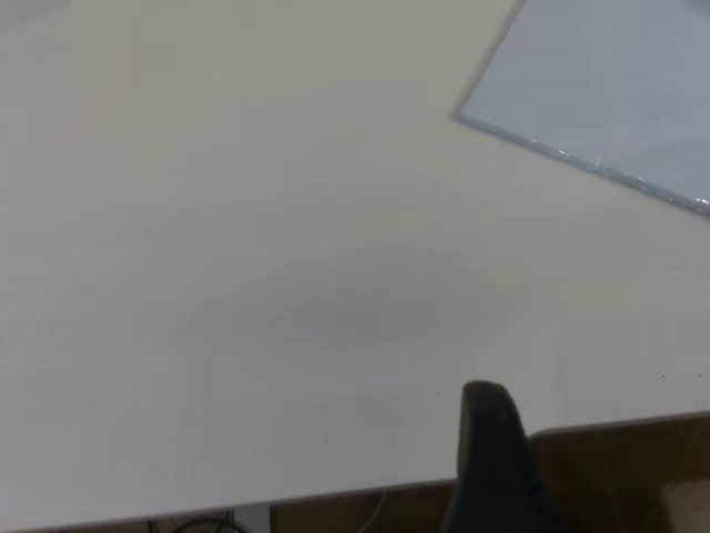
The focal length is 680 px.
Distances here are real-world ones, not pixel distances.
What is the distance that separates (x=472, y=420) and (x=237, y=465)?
14.45 inches

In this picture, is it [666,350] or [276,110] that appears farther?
[276,110]

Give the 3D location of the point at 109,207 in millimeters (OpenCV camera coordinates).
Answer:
(-199, -53, 539)

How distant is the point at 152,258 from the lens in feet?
1.700

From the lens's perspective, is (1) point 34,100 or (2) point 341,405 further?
(1) point 34,100

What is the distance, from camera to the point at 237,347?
48.5cm

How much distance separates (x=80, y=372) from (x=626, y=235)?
0.410 metres

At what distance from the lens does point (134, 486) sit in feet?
1.464

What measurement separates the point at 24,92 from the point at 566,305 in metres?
0.483

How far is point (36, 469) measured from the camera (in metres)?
0.453

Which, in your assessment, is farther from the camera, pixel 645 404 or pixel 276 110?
pixel 276 110

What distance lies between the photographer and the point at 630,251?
1.671 ft

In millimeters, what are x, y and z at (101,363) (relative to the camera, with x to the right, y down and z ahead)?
(-184, 63, 483)

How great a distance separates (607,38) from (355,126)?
0.236 metres

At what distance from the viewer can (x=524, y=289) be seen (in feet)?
1.635

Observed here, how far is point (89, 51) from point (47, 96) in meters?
0.057

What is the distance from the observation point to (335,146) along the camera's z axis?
559mm

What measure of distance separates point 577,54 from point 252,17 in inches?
11.43

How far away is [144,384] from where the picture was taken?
0.476 metres

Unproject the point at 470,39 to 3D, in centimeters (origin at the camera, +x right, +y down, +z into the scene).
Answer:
(9.6, -20.8, 60.4)

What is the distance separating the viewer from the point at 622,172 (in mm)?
538
